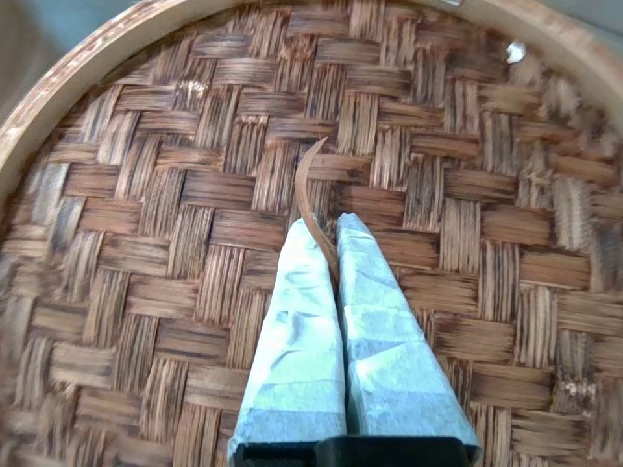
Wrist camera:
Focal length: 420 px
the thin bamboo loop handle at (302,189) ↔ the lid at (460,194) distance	5.6 centimetres
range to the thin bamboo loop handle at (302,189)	14.6 centimetres
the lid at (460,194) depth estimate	15.1 centimetres
